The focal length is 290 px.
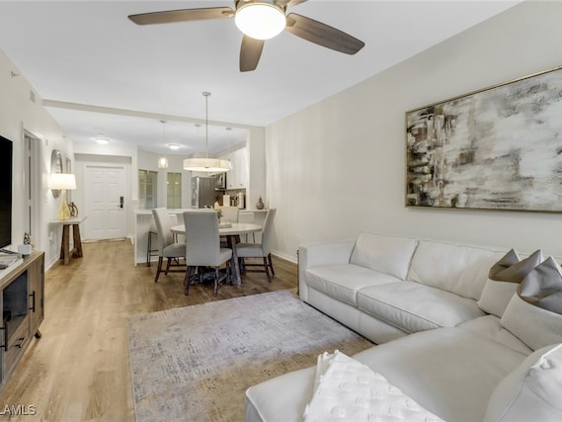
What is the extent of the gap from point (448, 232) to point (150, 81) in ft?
11.9

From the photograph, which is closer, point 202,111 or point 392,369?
point 392,369

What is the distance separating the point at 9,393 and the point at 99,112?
4.00 metres

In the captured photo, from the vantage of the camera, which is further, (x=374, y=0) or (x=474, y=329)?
(x=374, y=0)

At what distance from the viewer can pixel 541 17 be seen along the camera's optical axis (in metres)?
2.01

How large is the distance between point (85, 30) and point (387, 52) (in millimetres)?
2693

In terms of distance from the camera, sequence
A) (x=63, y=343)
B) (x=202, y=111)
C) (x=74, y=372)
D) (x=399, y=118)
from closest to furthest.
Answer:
(x=74, y=372) → (x=63, y=343) → (x=399, y=118) → (x=202, y=111)

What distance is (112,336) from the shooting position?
2.40m

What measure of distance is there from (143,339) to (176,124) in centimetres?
403

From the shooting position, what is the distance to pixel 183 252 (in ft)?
12.4

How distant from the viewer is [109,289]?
3606 mm

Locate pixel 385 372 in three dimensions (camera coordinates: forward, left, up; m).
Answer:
(1.17, -0.42, -0.65)

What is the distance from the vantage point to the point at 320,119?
425cm

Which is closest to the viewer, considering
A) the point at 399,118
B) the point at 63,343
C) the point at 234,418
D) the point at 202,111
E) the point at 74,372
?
the point at 234,418

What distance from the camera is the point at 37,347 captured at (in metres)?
2.21

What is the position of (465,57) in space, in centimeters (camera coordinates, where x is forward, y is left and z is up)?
(247, -156, 130)

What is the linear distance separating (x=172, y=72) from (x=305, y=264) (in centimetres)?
255

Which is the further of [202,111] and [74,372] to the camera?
[202,111]

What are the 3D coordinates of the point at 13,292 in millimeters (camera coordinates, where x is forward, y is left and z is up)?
(2061, 1863, -564)

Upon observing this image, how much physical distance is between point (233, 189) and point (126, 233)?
10.6 ft

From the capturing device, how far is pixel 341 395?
3.02 feet

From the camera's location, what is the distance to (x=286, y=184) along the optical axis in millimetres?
5163

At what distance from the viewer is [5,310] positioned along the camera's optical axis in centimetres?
203
